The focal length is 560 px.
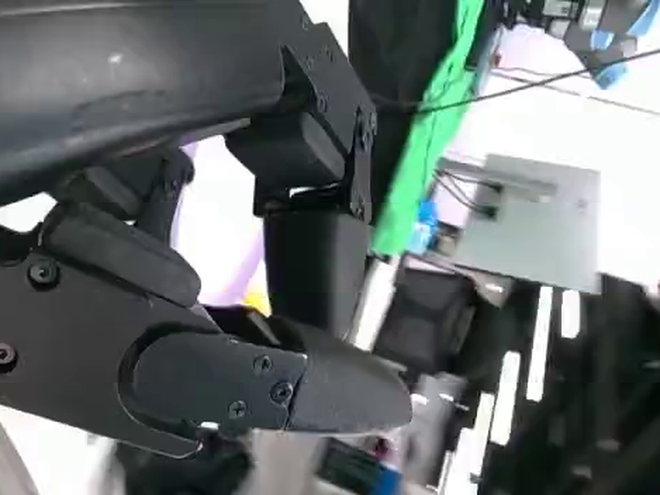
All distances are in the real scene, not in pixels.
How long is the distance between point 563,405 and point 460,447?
0.955 metres

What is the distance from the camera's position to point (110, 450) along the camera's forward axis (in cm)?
37.8

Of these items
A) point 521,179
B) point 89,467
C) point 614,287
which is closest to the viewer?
point 89,467

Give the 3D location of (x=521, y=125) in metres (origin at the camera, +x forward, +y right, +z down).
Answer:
(2.209, 0.742, -0.476)

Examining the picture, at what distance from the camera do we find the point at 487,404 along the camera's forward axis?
4983 millimetres

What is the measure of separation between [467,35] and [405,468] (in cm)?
478.4

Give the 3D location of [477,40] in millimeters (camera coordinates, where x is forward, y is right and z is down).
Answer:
(1186, 309, -438)

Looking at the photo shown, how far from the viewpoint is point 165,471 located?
37.7 centimetres

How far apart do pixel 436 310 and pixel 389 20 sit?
4.284ft

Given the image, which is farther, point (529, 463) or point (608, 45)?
point (529, 463)

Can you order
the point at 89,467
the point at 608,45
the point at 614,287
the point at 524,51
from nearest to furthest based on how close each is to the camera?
the point at 89,467 < the point at 608,45 < the point at 524,51 < the point at 614,287

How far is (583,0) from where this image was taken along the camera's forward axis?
117.7 centimetres

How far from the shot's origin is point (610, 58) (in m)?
1.356

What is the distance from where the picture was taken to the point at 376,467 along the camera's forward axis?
495.7cm

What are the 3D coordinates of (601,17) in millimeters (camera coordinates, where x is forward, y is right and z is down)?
(1172, 558, -476)

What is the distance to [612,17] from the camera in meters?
1.162

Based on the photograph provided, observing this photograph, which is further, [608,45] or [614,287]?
[614,287]

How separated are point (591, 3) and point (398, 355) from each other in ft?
4.574

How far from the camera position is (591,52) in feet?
4.459

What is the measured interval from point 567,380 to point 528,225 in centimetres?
378.4

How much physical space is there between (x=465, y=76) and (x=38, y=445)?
113.0 centimetres

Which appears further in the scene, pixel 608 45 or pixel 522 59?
pixel 522 59

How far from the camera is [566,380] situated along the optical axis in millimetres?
4795
